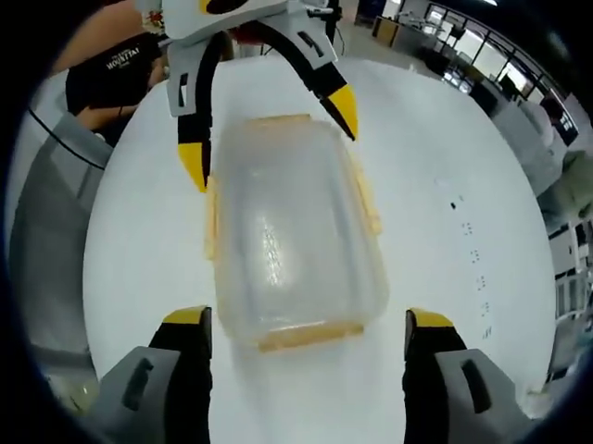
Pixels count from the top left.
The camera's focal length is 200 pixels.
The 3D distance between the surface at [397, 112] and the desk at pixel [436, 176] comes to 15.1 centimeters.
Measured point to point, the surface at [245, 372] and the surface at [271, 363] are 2.9 centimeters apart.
Of the desk at pixel [436, 176] and the surface at [397, 112], the more remote from the camera is the surface at [397, 112].
From the lens, the surface at [245, 372] is about 14.1 centimeters away.
For the surface at [281, 73] versus the surface at [276, 159], the deeper object is the surface at [281, 73].
